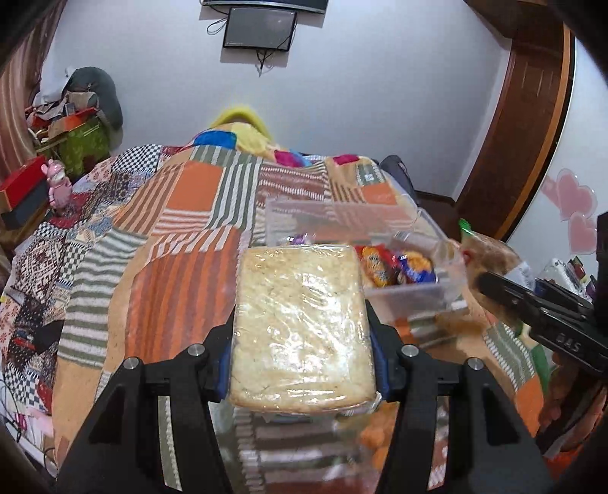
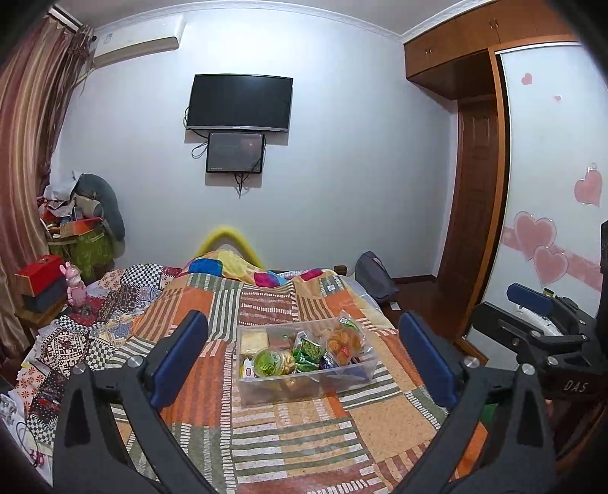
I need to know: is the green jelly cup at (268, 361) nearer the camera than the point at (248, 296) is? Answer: Yes.
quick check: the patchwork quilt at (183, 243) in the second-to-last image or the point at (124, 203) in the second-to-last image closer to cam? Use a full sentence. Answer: The patchwork quilt at (183, 243) in the second-to-last image and the point at (124, 203) in the second-to-last image differ in depth, and the closer of them is the patchwork quilt at (183, 243) in the second-to-last image.
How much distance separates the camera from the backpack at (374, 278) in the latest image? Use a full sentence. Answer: The depth of the backpack at (374, 278) in the latest image is 180.6 centimeters.
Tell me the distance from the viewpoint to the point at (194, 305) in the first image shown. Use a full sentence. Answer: The depth of the point at (194, 305) in the first image shown is 25.0 centimeters.
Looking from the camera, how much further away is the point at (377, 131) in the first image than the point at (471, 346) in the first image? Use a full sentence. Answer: Subtracting the depth of the point at (471, 346) in the first image from that of the point at (377, 131) in the first image gives 129.7 centimeters.
